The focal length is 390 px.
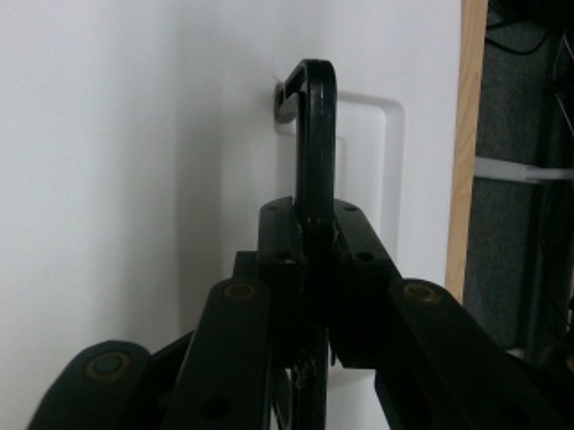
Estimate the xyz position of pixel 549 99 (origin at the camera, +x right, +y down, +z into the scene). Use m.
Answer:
(1.009, -0.445, 1.538)

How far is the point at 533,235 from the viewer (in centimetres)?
163.3

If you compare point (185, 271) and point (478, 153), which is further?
point (478, 153)

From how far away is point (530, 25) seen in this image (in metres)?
1.467

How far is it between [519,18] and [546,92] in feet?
1.023

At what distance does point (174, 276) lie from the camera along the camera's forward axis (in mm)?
170

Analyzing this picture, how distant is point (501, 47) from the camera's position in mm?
1396

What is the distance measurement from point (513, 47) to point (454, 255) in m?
1.362

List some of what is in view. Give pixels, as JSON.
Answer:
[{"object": "lid", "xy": [112, 180]}]

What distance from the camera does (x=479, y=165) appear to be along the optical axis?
1346 mm

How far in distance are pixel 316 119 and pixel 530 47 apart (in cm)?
176.0

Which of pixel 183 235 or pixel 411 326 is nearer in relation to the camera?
pixel 411 326

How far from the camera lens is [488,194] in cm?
145.0

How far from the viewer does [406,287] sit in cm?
7.4

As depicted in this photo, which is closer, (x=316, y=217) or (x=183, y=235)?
(x=316, y=217)

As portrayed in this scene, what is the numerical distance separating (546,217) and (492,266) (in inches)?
14.01

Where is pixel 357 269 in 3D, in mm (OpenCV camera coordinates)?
(14, 11, 77)

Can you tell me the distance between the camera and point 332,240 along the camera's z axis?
9.1 cm
